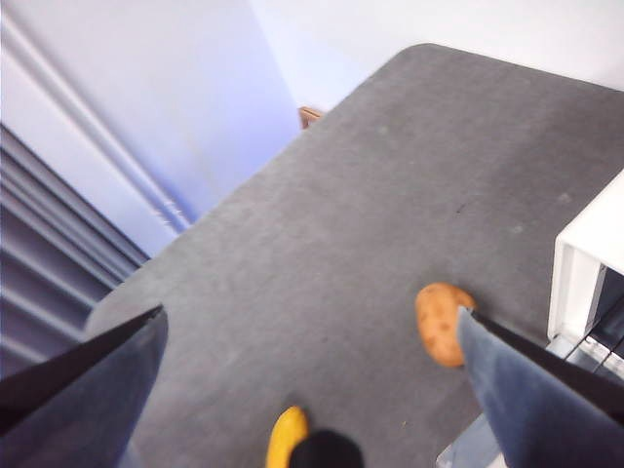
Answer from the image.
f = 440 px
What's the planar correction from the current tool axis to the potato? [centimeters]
right by 12.1 / down by 17.0
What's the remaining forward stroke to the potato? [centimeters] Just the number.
25.9
